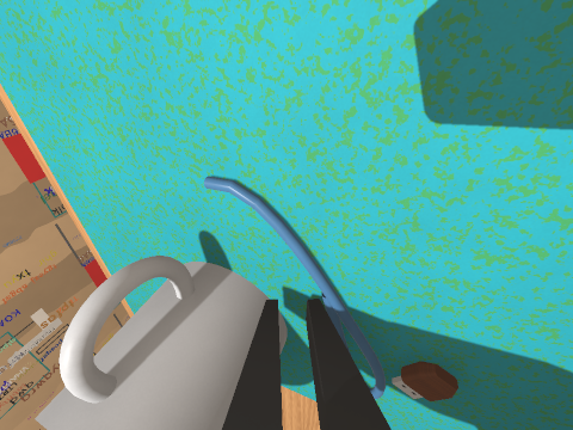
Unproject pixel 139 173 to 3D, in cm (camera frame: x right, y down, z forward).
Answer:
(-7.8, -2.1, 13.8)

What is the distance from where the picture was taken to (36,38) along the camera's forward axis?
11.4 centimetres

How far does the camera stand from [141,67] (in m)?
0.103

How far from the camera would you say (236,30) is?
0.273 ft

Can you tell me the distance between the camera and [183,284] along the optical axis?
0.135 metres

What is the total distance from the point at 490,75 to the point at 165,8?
0.097 m

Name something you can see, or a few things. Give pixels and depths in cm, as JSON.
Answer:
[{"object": "mug", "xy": [159, 351], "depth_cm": 11.6}, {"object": "plug", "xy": [426, 381], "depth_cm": 13.1}]

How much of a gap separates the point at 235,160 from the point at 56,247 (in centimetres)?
55.7

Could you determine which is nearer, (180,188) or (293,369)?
(180,188)

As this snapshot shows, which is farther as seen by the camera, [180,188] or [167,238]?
[167,238]

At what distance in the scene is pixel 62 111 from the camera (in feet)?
0.439

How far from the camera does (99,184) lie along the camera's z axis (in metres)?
0.158

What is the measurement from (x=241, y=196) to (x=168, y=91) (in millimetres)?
50

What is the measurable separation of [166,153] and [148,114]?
0.059 ft

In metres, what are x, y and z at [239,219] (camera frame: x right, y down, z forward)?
(-0.024, 0.002, 0.129)

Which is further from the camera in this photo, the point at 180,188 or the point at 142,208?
the point at 142,208

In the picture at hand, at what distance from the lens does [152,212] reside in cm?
15.3

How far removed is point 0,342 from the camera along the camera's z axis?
1.403 ft
